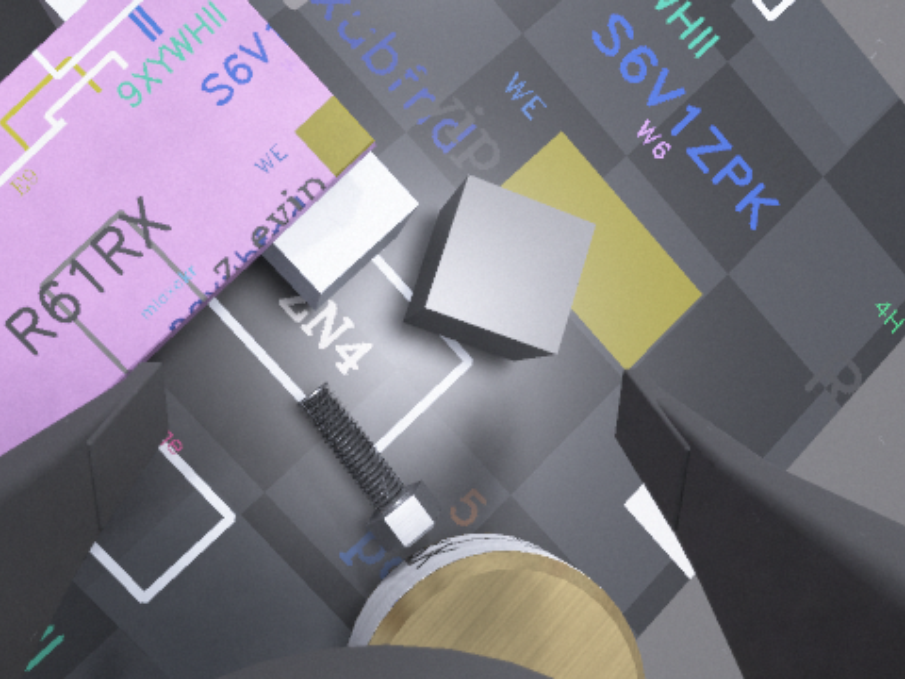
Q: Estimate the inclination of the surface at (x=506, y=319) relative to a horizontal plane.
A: 0°.
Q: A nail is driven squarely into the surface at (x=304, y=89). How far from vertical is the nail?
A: 12°.
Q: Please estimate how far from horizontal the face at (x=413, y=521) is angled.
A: 1°.
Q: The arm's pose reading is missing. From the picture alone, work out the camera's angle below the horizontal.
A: 76°.
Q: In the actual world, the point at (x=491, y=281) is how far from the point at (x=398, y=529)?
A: 0.076 meters.
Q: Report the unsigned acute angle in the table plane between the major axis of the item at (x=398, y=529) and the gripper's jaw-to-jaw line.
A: 52°.
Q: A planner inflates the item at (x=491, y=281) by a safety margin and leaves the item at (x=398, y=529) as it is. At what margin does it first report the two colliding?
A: 0.031 meters.
